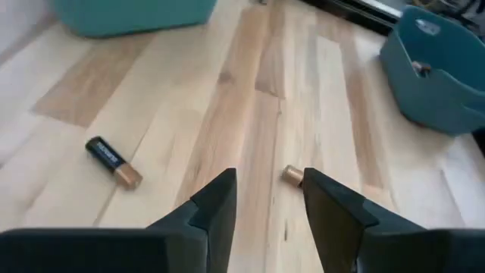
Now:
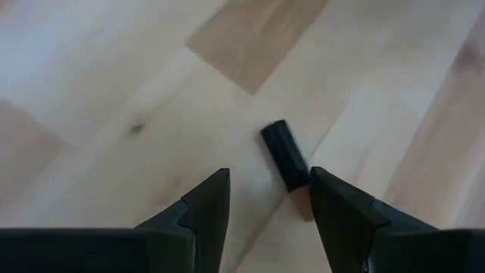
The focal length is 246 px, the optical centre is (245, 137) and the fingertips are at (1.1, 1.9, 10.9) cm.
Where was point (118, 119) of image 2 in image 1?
out of view
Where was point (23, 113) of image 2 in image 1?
out of view
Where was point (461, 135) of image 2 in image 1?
[231, 116]
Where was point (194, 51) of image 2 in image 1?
[38, 112]
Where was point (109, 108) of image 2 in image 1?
out of view
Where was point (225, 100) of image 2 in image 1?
[65, 135]
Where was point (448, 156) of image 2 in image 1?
[225, 129]
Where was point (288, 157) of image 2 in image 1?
[107, 156]
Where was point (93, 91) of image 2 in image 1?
out of view
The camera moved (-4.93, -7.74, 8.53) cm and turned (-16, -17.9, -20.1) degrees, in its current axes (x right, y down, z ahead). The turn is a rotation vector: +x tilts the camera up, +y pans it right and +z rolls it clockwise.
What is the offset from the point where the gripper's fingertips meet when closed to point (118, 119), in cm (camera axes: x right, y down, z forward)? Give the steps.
Match in image 1: out of view, so can't triangulate
Depth by eye ≈ 11.6 cm
Right of the camera = (x - centre x) × depth / focal length = (118 - 245) × 11.6 / 246 = -6.0 cm
Down from the camera = (y - centre y) × depth / focal length = (119 - 137) × 11.6 / 246 = -0.8 cm
From the fingertips = (right, down, depth) - fingertips = (-6.0, -0.8, 11.6) - (1.1, 1.9, 10.9) = (-7.1, -2.7, 0.7) cm
Between the fingers? no
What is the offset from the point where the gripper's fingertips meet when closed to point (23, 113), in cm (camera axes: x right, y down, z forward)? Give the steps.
Match in image 1: out of view, so can't triangulate
Depth by eye ≈ 11.0 cm
Right of the camera ≈ -10.1 cm
Down from the camera ≈ -1.1 cm
From the fingertips = (right, down, depth) - fingertips = (-10.1, -1.1, 11.0) - (1.1, 1.9, 10.9) = (-11.2, -3.0, 0.1) cm
Between the fingers? no
